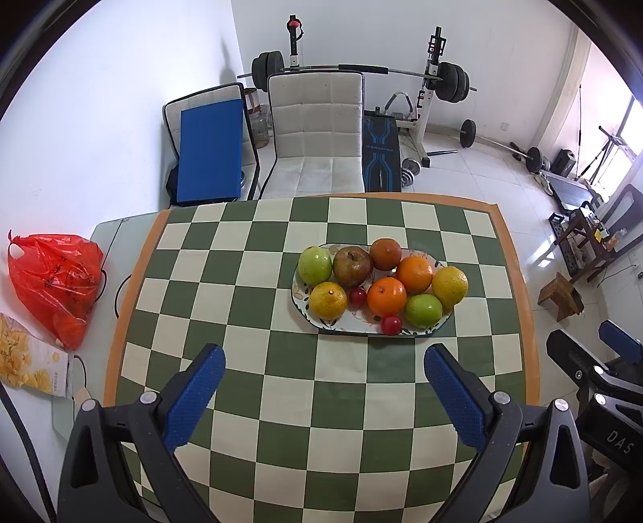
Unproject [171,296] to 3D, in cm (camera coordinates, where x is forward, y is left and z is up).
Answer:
(42.6, 30.4, -4.7)

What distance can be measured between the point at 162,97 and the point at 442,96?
1768 mm

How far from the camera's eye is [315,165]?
1.036 m

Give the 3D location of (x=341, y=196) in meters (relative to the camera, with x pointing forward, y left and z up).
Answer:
(0.528, -0.040, 0.169)

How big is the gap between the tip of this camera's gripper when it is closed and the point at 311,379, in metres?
0.258

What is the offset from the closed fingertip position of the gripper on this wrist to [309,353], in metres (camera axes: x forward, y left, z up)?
(0.244, 0.021, -0.091)

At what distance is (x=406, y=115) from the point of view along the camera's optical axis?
1.745m

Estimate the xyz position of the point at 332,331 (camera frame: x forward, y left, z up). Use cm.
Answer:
(36.3, -1.4, -8.7)

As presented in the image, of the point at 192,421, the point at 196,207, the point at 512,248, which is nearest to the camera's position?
the point at 192,421

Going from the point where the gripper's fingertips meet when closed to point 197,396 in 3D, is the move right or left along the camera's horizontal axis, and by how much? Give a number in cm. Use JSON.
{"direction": "left", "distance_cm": 5.0}

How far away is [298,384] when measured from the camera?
1.152ft

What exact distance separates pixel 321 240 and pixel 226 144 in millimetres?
705

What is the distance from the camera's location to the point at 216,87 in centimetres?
75.8

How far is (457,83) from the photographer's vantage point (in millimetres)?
1106

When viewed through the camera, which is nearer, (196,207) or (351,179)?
(196,207)

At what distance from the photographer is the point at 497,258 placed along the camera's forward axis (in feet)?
1.444

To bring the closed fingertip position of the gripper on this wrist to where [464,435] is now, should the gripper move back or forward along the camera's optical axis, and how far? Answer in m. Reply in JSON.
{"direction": "back", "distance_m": 0.067}

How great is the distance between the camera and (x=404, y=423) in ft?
1.026

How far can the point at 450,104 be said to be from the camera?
1.648m

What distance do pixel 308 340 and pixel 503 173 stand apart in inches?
93.23

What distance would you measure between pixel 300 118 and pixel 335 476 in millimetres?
1164

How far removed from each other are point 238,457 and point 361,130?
45.42 inches

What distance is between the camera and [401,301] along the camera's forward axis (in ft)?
1.162

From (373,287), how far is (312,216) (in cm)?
21.6

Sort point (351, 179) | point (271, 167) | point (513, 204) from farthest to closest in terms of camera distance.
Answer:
point (513, 204), point (271, 167), point (351, 179)

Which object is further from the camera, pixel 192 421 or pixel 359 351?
pixel 359 351

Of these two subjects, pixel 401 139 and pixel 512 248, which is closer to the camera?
pixel 512 248
